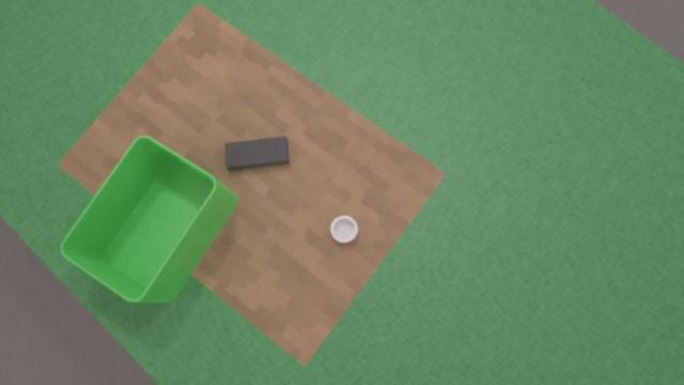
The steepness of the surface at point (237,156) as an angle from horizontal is 0 degrees.
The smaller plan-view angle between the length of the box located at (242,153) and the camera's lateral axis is 6 degrees.
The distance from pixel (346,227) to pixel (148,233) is 32.6 cm.
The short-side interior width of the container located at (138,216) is 14.0 cm.
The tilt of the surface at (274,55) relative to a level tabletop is 1 degree.
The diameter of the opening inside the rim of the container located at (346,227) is 3.4 cm.
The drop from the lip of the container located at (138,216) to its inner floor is 11.5 cm.
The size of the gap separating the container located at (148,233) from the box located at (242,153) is 2.7 cm.
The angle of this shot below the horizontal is 77 degrees.
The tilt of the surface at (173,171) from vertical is 90 degrees.
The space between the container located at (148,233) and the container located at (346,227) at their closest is 16.2 cm.
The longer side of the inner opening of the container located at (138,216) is 20.0 cm.
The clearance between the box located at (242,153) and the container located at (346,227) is 12.3 cm.
